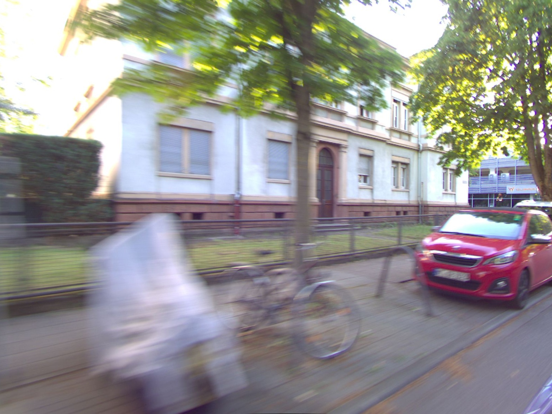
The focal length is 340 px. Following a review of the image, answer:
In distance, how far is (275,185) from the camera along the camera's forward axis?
14.1 meters

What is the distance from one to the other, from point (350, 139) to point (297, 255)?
10413mm

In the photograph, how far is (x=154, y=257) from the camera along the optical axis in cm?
763

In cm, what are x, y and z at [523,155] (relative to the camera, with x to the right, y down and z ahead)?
(1128, -226, 1518)

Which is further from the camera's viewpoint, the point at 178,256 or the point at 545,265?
the point at 178,256

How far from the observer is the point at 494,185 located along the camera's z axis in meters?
44.6

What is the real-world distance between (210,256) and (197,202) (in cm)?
491

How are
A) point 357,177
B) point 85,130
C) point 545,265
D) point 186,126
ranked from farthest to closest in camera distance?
point 357,177
point 85,130
point 186,126
point 545,265

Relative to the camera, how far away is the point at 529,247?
5.02 metres

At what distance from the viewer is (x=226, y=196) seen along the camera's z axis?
42.3 feet

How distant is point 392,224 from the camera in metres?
19.0

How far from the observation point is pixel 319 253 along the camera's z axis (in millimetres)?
8844

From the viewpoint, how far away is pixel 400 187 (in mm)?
20325

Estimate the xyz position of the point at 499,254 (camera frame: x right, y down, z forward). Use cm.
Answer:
(323, 66, 483)

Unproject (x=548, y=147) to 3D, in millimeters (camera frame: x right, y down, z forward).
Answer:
(10087, -2109, 12301)

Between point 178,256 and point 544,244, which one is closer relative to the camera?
point 544,244

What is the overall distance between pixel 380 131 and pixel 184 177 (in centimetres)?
1133

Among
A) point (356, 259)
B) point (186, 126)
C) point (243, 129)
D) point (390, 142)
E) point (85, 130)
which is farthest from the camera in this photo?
point (390, 142)

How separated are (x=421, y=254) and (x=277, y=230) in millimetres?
8629

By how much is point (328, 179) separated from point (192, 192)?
7.38 meters

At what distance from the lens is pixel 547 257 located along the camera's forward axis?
5523 mm

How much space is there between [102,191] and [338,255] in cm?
885
